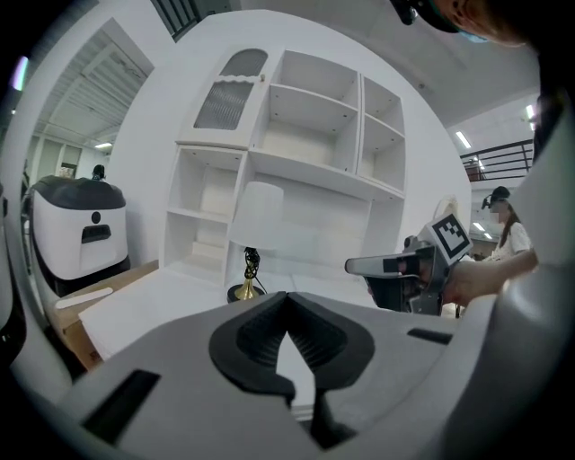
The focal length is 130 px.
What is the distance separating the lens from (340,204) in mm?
716

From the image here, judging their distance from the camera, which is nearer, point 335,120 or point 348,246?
point 335,120

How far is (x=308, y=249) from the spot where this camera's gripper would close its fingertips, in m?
0.623

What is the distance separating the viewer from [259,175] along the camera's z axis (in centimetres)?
65.7

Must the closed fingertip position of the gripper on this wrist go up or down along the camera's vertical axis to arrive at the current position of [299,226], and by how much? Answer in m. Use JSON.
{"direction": "up", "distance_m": 0.066}

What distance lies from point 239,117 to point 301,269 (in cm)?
74.0

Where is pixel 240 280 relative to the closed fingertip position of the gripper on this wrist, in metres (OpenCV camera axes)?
(-0.207, 0.167, 0.430)

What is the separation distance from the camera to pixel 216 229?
0.668 metres

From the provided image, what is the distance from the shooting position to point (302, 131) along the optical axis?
0.646 meters

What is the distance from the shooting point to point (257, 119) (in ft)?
1.313

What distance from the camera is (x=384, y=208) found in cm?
61.9

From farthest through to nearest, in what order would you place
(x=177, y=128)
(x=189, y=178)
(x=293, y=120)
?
(x=293, y=120) > (x=189, y=178) > (x=177, y=128)

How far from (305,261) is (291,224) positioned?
0.222 metres

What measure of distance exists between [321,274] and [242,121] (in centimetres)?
79.8

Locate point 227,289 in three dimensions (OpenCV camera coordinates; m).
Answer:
(-0.216, 0.221, 0.448)

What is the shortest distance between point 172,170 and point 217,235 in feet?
1.262

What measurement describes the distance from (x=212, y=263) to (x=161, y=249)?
0.797 ft

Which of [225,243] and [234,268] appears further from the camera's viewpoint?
[234,268]

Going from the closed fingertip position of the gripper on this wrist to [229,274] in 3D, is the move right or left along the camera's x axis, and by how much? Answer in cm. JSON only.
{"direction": "left", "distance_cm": 23.8}

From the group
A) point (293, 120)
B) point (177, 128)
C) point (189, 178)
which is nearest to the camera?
point (177, 128)

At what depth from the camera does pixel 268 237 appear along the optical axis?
35.8 cm

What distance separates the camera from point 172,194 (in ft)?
1.374

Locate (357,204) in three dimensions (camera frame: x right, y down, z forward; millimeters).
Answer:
(404, -144, 725)

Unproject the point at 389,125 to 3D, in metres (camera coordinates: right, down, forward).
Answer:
(0.614, -0.625, 0.575)

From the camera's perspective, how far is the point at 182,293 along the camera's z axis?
349 mm

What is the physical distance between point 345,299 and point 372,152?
85.4cm
